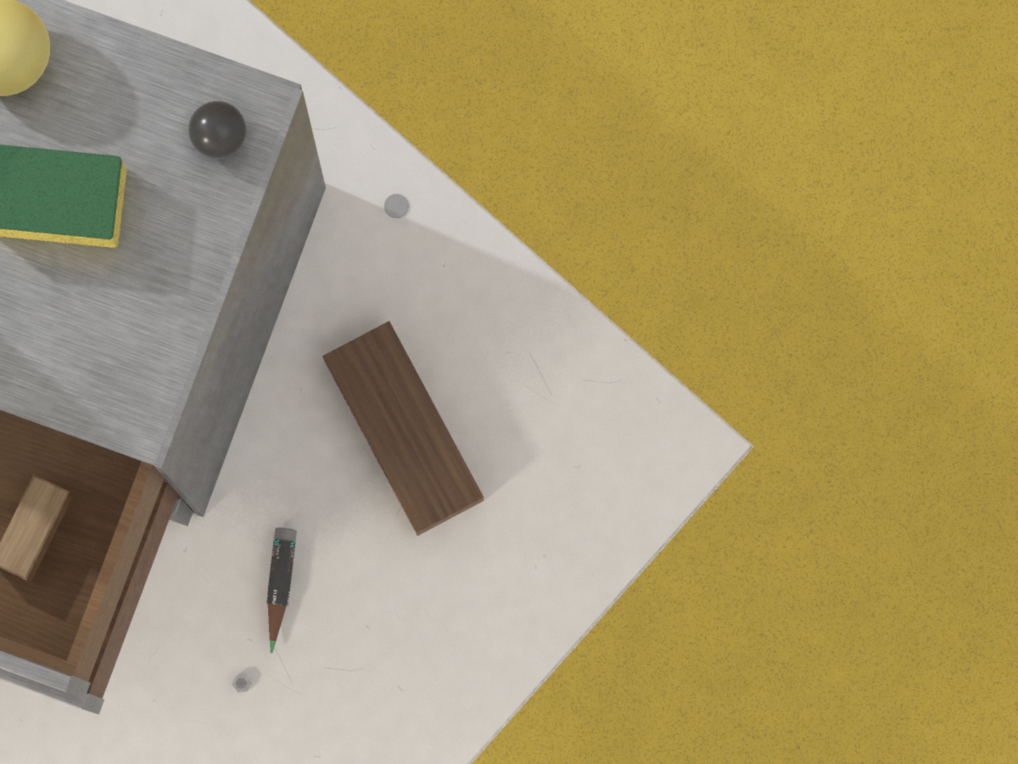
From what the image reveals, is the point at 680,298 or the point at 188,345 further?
the point at 680,298

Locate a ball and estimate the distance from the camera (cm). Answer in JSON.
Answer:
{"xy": [217, 130], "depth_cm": 243.1}

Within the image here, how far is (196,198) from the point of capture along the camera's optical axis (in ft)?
8.086

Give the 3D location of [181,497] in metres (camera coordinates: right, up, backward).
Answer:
(-0.246, -0.086, -2.684)

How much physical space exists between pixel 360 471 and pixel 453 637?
150 millimetres

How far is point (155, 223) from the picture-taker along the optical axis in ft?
8.077

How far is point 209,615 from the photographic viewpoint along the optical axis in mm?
2801

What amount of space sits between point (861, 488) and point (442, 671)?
101.2 centimetres

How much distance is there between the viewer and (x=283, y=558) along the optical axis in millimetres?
2790

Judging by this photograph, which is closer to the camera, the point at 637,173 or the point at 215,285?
the point at 215,285

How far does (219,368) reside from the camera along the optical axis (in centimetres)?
256.7

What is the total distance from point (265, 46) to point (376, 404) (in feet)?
1.008

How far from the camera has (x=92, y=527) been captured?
255.5 cm

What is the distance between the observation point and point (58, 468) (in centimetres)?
256.0

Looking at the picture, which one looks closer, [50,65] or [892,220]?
[50,65]

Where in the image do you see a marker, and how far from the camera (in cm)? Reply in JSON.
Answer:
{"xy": [280, 580], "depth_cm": 278.7}

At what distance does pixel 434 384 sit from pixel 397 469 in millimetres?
82

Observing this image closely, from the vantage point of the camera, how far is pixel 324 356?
2.795 meters

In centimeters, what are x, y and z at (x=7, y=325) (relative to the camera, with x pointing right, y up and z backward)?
(-34.4, 3.9, -245.2)
